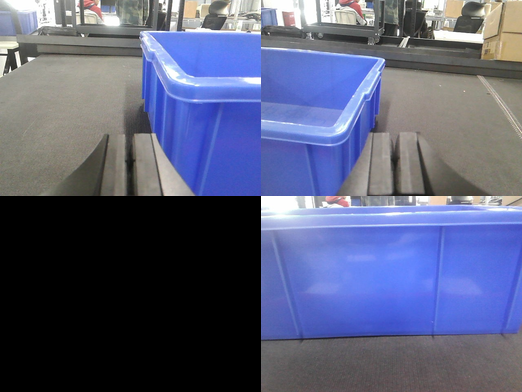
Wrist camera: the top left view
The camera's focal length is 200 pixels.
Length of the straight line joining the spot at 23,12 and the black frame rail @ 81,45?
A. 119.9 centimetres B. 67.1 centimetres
B.
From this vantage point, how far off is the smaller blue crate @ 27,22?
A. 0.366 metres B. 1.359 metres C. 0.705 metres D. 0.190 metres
B.
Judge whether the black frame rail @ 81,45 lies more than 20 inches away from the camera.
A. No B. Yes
B.
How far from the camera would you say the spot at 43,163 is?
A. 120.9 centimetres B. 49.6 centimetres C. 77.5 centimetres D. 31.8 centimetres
D.
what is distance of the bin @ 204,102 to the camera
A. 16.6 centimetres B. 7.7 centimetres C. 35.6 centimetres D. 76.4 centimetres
A.
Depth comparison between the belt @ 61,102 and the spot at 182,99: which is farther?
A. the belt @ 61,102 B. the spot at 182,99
A.
